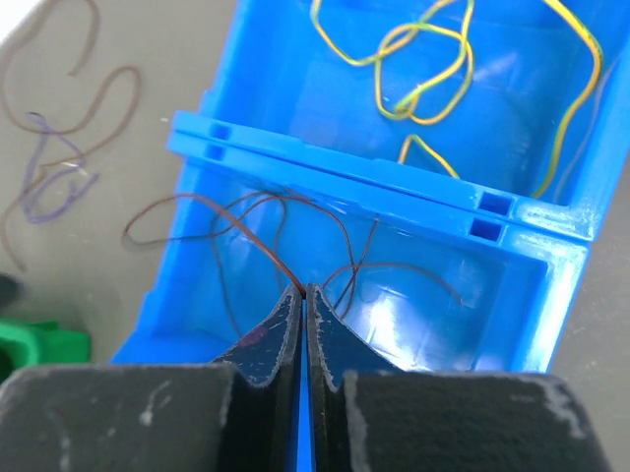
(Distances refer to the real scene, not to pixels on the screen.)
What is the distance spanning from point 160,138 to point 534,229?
0.321 meters

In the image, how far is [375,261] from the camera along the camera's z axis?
275 mm

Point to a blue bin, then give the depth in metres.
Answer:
(374,177), 0.167 metres

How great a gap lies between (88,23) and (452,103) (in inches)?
15.03

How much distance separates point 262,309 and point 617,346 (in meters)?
0.234

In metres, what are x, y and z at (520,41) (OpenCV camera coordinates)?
(0.135, -0.130, 0.250)

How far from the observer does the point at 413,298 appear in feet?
0.869

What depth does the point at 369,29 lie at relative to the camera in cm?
28.6

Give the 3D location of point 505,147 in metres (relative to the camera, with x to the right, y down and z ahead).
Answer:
(0.125, -0.061, 0.251)

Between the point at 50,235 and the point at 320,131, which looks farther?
the point at 50,235

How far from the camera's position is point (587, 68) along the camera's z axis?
209 millimetres

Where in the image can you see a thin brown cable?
(247,231)

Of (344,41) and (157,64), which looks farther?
(157,64)

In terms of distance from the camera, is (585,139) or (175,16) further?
(175,16)

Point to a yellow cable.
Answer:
(430, 84)

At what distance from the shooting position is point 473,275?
25.2 centimetres

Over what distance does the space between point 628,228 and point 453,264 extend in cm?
10.2

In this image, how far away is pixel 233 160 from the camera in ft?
0.636

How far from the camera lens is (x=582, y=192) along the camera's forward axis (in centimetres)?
14.1

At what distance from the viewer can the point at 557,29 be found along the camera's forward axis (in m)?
0.240
